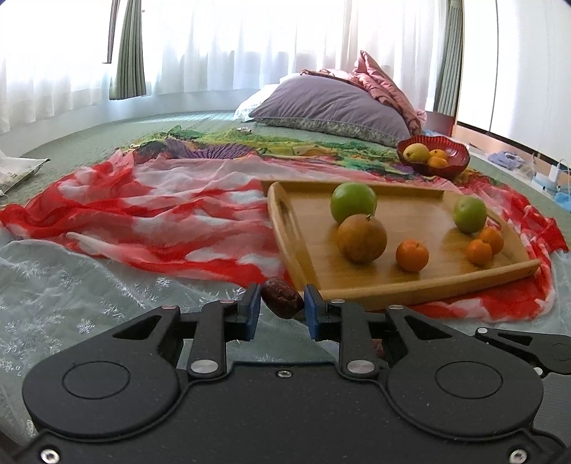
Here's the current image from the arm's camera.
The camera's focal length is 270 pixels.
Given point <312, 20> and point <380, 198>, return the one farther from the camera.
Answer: point <312, 20>
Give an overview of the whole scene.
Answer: A black gripper holds a small dark brown object above a bed spread with colourful fabrics. A divided wooden tray of round green, brown and orange fruit sits on the bed, with a bowl of yellow fruit behind it. Pillows and a bright curtained window are in the background.
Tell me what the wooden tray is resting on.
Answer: The fabric-covered bed
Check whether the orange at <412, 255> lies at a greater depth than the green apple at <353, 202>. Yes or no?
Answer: No.
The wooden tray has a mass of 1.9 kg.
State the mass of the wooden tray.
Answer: The wooden tray has a mass of 1.9 kg.
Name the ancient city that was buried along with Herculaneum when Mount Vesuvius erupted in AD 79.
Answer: Pompeii was buried along with Herculaneum in that eruption.
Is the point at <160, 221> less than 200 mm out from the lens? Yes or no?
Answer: No.
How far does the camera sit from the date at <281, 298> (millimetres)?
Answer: 136
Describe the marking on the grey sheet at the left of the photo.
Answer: The grey sheet has small dark marks scattered across it.
